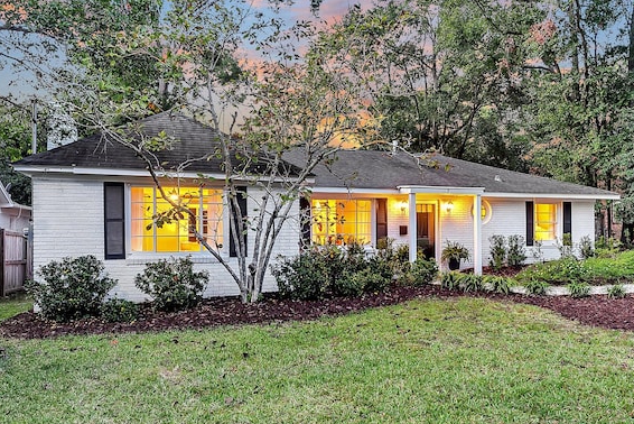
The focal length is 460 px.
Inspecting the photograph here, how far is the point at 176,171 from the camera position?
9.36 meters

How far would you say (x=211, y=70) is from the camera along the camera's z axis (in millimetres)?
8445

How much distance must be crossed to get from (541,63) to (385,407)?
68.2ft

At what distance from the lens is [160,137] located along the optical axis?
24.7ft

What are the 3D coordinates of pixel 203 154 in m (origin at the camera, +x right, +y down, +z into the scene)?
(-2.54, -1.29, 10.32)

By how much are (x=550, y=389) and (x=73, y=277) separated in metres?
7.45

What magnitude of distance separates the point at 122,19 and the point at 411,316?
764 cm

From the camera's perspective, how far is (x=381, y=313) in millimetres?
8063

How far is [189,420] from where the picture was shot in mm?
3846

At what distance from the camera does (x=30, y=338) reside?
691 cm

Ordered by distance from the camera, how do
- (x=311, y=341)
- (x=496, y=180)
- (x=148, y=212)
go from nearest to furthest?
(x=311, y=341) < (x=148, y=212) < (x=496, y=180)

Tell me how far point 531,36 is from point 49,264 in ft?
62.6

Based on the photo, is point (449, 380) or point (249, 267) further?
point (249, 267)

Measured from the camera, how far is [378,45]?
9113 mm

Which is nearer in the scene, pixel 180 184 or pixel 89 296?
pixel 89 296

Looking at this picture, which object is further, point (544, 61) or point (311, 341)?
point (544, 61)

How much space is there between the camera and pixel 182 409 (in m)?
4.05

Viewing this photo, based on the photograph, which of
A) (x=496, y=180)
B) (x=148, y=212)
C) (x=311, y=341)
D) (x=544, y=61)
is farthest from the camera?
(x=544, y=61)

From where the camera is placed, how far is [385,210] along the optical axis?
13.4 meters

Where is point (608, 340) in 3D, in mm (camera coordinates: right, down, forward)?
(4067, 1788, 6232)

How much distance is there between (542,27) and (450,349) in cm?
1777

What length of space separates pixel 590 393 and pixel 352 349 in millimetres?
2691

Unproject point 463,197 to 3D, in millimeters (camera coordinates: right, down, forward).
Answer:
(4580, -436, 14188)
